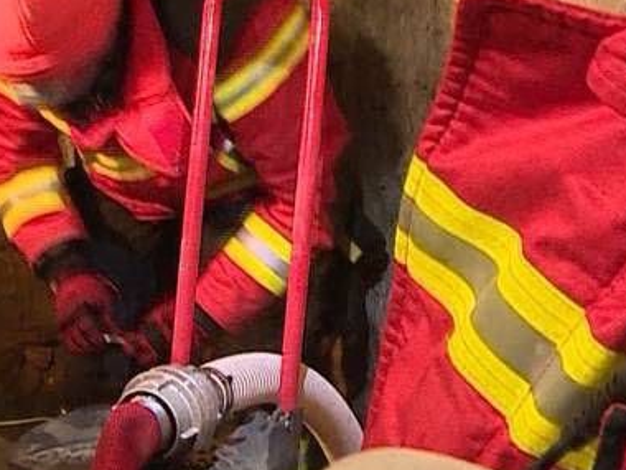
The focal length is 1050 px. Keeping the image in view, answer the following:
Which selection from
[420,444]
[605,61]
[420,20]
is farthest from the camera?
[420,20]

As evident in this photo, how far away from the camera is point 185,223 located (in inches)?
53.3

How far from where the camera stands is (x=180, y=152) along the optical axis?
5.39ft

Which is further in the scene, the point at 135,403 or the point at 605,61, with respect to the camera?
the point at 135,403

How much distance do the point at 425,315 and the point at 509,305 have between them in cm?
13

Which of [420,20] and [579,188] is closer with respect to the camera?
[579,188]

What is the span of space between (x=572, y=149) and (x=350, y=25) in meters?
1.15

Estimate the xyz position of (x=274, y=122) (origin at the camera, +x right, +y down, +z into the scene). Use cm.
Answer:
(-6, -17, 162)

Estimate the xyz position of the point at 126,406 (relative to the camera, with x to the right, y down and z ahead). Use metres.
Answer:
(-0.17, 0.16, 0.95)

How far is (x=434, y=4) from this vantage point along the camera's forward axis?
1.61 meters

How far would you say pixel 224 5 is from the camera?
159cm

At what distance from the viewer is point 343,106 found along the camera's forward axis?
199 centimetres

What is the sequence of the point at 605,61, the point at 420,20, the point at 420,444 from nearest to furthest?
the point at 605,61 < the point at 420,444 < the point at 420,20

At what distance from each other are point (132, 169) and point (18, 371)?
2.65 feet

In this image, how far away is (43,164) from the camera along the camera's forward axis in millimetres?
1931

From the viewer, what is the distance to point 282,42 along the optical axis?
1.59 metres

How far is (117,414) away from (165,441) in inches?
2.1

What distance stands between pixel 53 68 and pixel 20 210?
489 millimetres

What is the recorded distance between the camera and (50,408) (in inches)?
91.4

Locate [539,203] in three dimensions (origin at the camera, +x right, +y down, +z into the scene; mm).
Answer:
(174, -25, 837)

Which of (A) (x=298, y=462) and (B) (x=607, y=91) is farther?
(A) (x=298, y=462)

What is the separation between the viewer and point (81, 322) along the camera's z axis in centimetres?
190

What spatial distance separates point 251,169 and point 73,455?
0.58m
